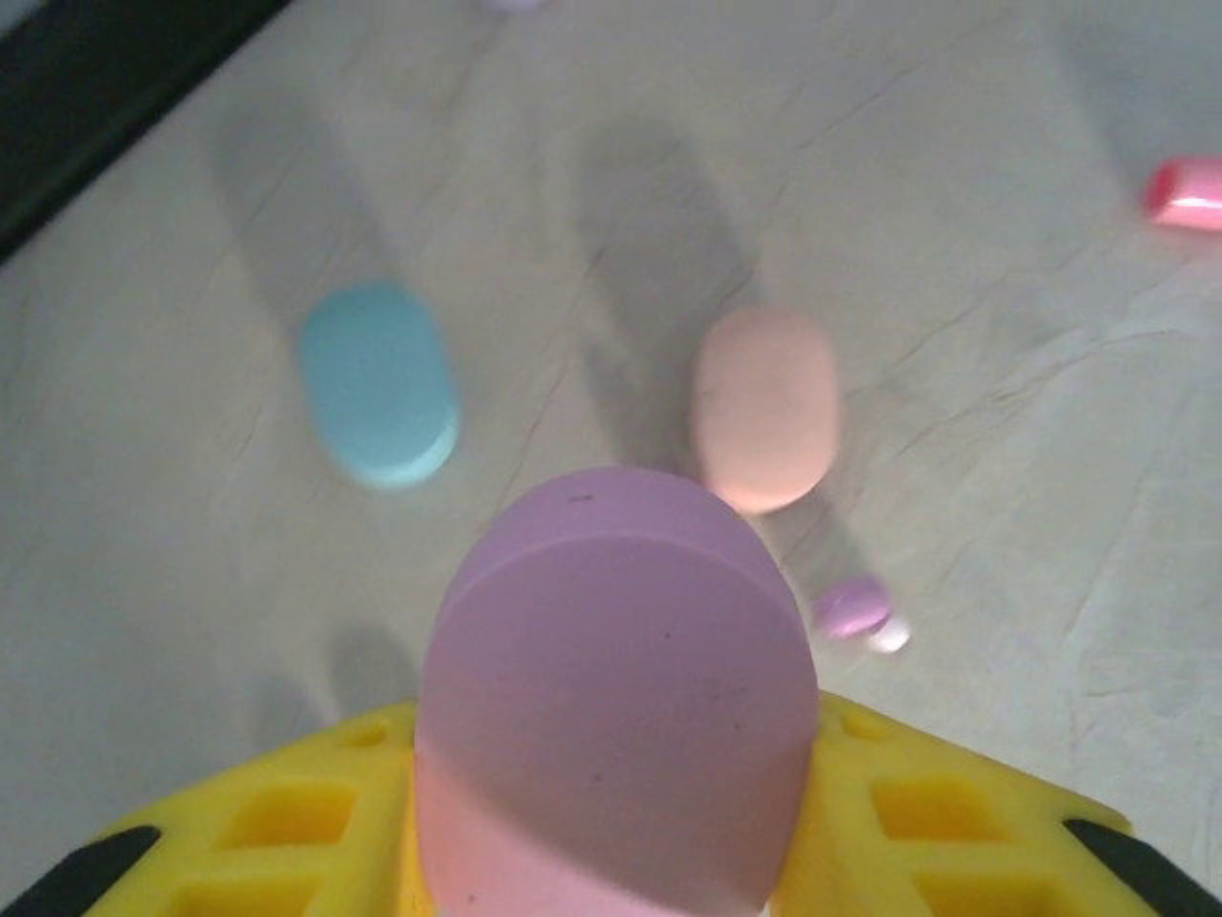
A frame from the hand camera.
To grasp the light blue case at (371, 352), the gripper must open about 4.0 centimeters.
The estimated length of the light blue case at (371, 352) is 6.0 centimeters.
